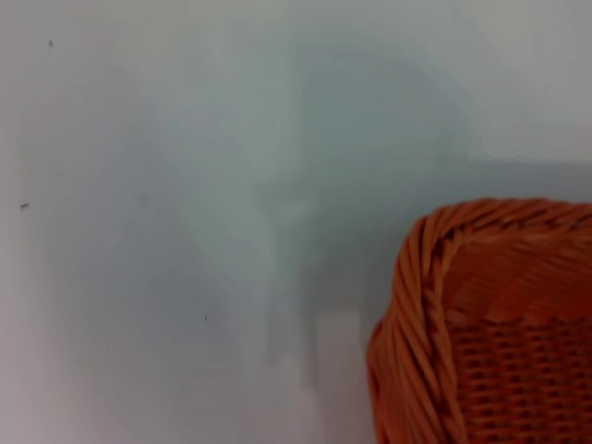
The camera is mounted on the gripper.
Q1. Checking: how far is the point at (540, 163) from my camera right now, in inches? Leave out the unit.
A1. 12.3

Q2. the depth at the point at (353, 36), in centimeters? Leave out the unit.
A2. 29.8

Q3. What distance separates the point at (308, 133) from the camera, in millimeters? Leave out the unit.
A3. 273

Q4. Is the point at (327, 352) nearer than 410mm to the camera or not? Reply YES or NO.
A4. YES

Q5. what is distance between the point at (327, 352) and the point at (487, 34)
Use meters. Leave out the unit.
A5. 0.208

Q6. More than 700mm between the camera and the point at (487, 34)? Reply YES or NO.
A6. NO

